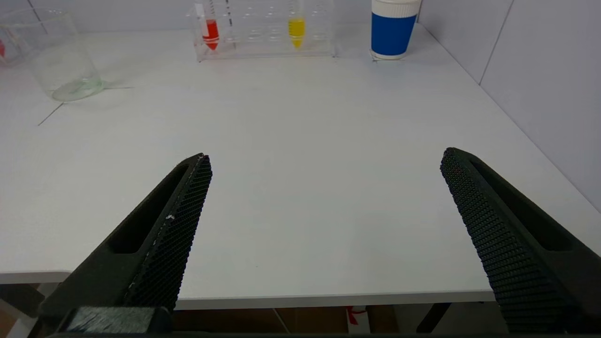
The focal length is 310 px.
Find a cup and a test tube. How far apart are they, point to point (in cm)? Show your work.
Cup: pixel (40, 28), depth ≈ 36.4 cm
Test tube: pixel (295, 39), depth ≈ 50.9 cm
Gap in the image plane ≈ 30.5 cm
Depth gap = 50.9 - 36.4 = 14.5 cm
Straight-line distance = sqrt(gap in the image plane^2 + depth gap^2) = sqrt(30.5^2 + 14.5^2) = 33.8 cm
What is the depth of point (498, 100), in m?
0.390
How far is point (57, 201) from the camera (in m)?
0.285
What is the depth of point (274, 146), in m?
0.339
